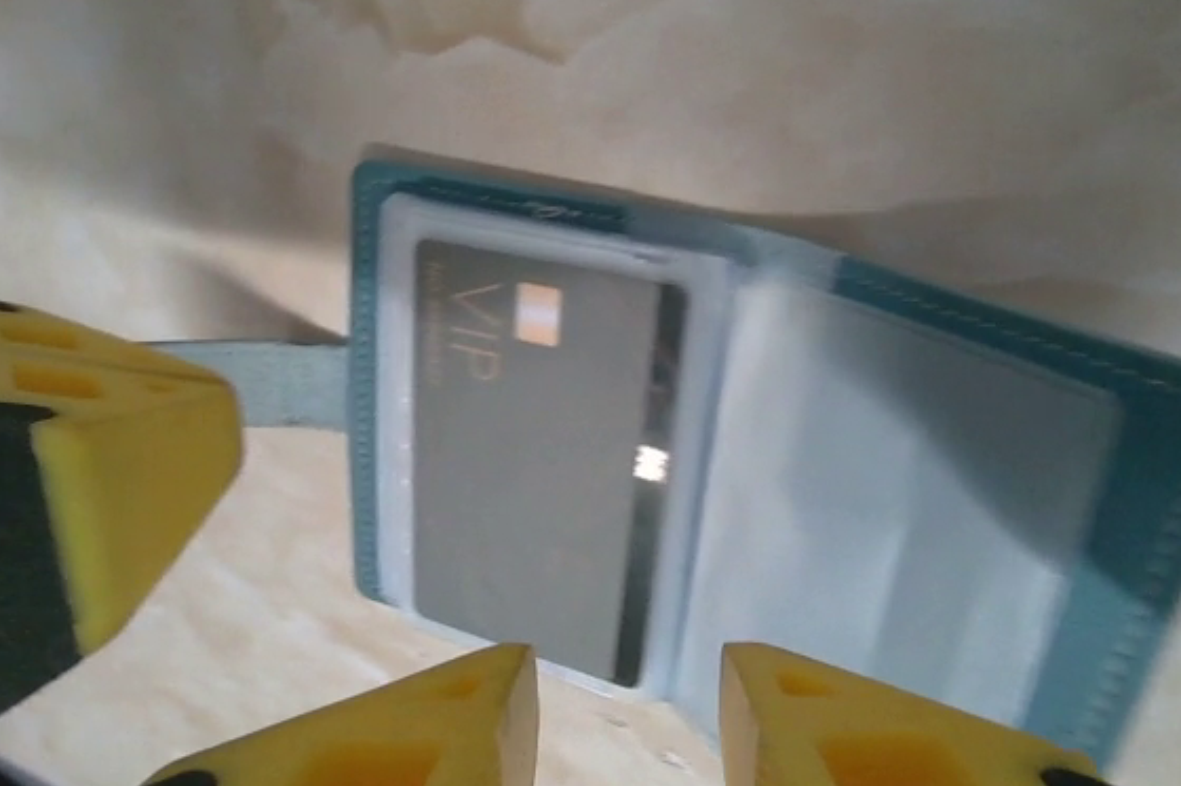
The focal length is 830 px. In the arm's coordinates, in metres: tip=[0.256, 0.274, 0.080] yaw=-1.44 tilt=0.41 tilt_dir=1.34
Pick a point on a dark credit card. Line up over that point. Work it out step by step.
Dark credit card: at (547, 361)
Where the gripper would land: (759, 469)
Gap right in the picture: about -0.039 m
Gap up in the picture: about 0.017 m
Picture right, in the arm's axes = (cos(yaw), sin(yaw)) = (cos(-1.44), sin(-1.44)) = (0.130, -0.991)
Picture up, in the arm's axes = (-sin(yaw), cos(yaw)) = (0.991, 0.130)
Move = gap right * picture right + gap up * picture up = -0.039 * (0.130, -0.991) + 0.017 * (0.991, 0.130) = (0.012, 0.041) m
New position = tip + move = (0.256, 0.274) + (0.012, 0.041) = (0.268, 0.315) m
Length of the move = sqrt(0.012^2 + 0.041^2) = 0.043 m
Lined up before the move (within 0.02 m)? 0.043 >= 0.02, so no
